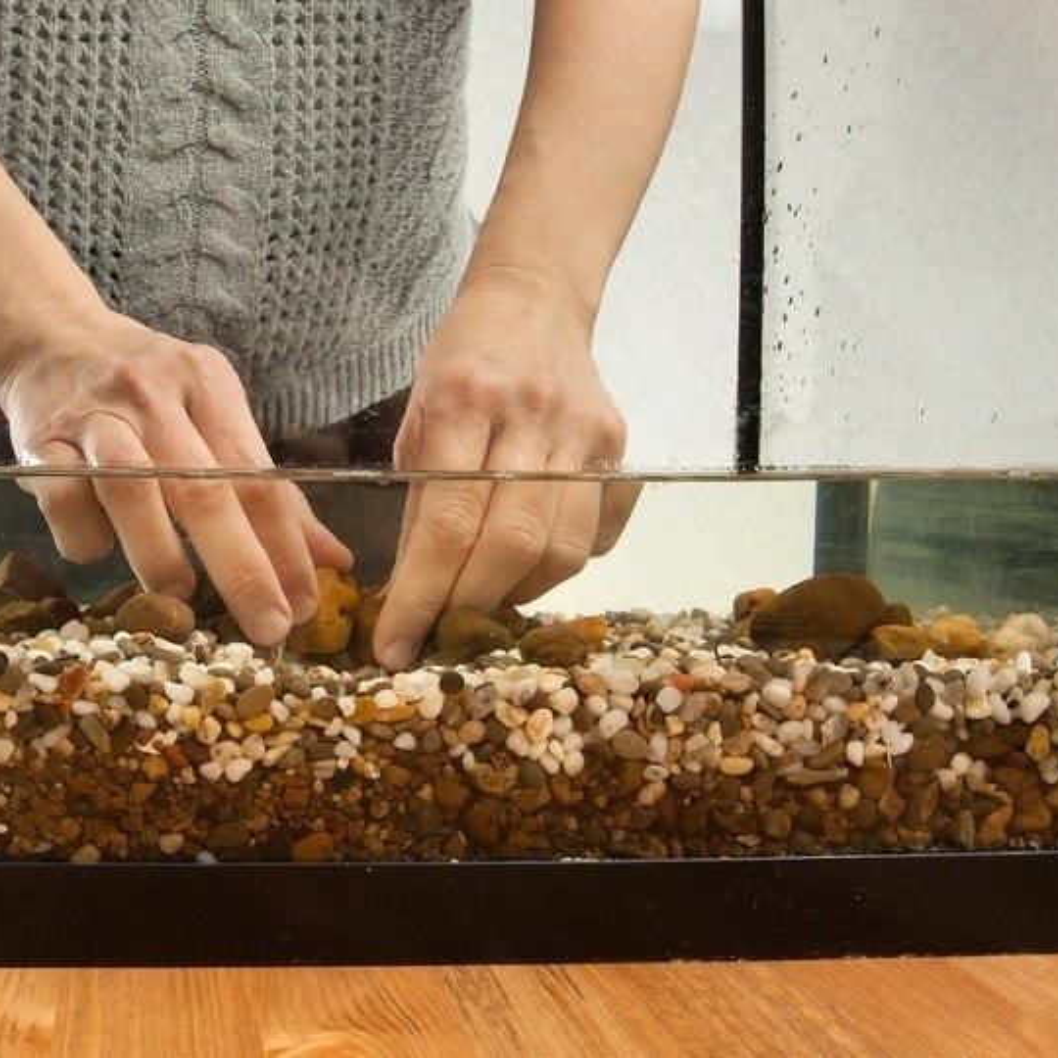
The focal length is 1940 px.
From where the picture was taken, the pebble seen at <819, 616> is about 80 centimeters away.
